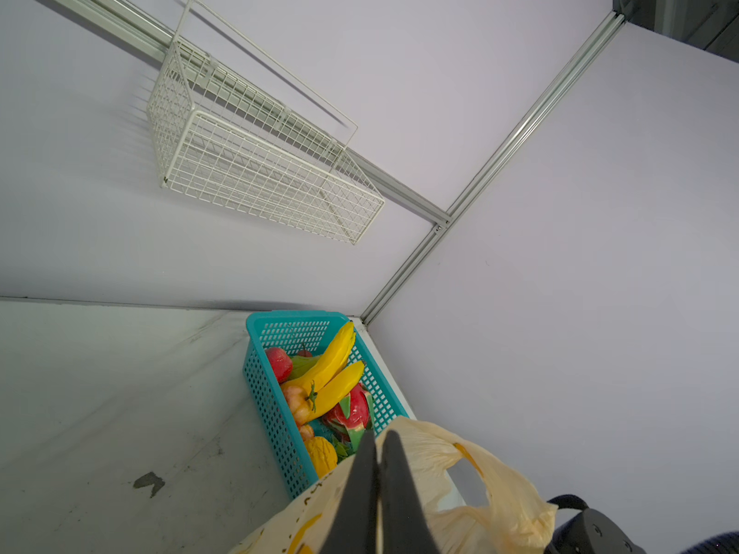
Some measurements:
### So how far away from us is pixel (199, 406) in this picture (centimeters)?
50.1

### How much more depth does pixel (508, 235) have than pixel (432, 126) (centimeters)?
15.3

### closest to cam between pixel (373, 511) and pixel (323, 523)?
pixel (373, 511)

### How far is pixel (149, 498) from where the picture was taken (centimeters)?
39.0

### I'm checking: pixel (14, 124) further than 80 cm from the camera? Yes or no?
no

